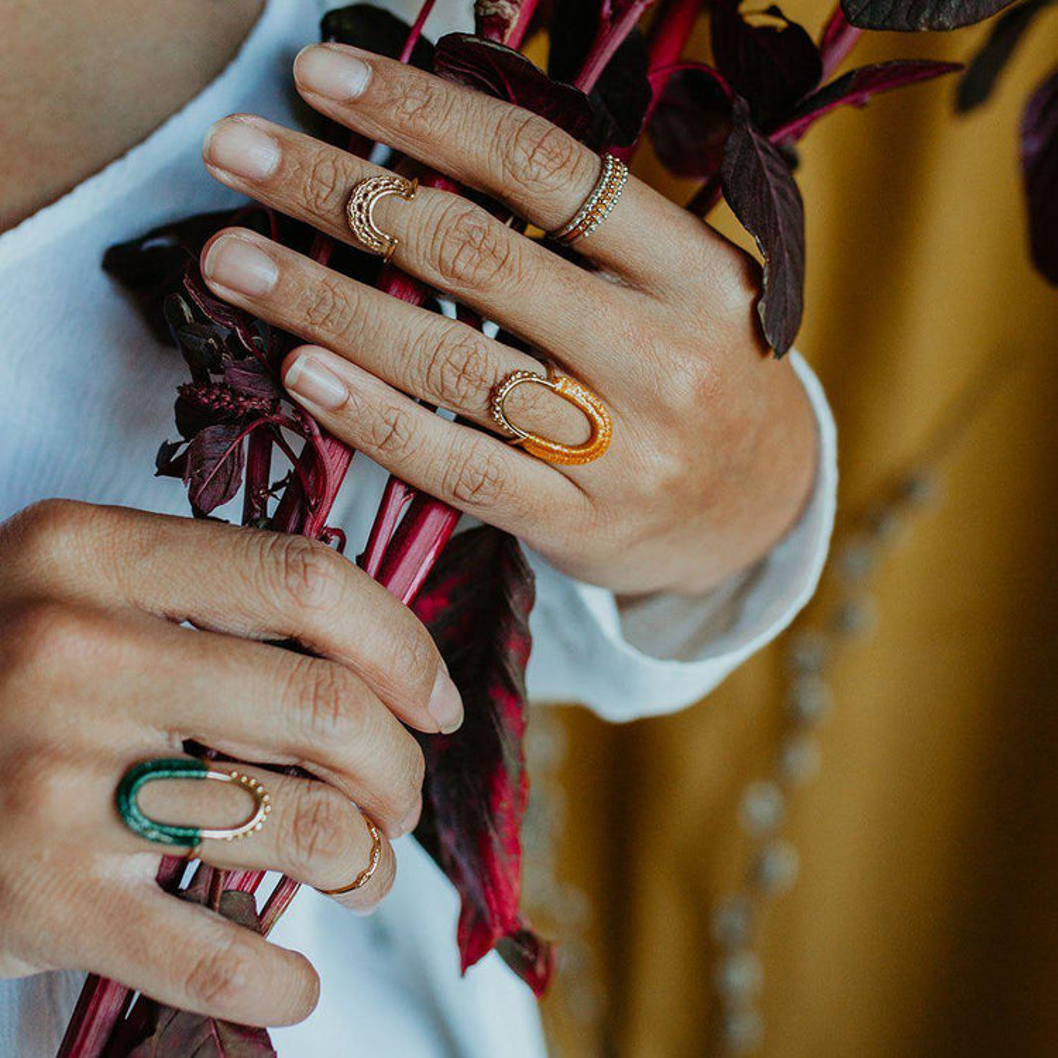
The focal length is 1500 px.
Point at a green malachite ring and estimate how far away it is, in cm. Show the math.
Pixel: (185, 773)
Edge pixels: (116, 796), (271, 809)
Span in pixels = √((271 − 116)² + (809 − 796)²) = 156 px
Actual span ≈ 2.8 cm
Depth = focal length × actual span / span in pixels = 1500 × 2.8 / 156 = 26.9 cm
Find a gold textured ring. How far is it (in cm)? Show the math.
Pixel: (573, 398)
Edge pixels: (494, 388), (608, 443)
Span in pixels = √((608 − 494)² + (443 − 388)²) = 127 px
Actual span ≈ 2.7 cm
Depth = focal length × actual span / span in pixels = 1500 × 2.7 / 127 = 31.9 cm
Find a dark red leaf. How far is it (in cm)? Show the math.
Pixel: (484, 742)
Edge pixels: (476, 531), (488, 950)
Span in pixels = √((488 − 476)² + (950 − 531)²) = 419 px
Actual span ≈ 9.8 cm
Depth = focal length × actual span / span in pixels = 1500 × 9.8 / 419 = 35.1 cm
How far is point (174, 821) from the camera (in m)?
0.269
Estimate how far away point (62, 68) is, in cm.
34.3
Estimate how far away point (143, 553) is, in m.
0.282
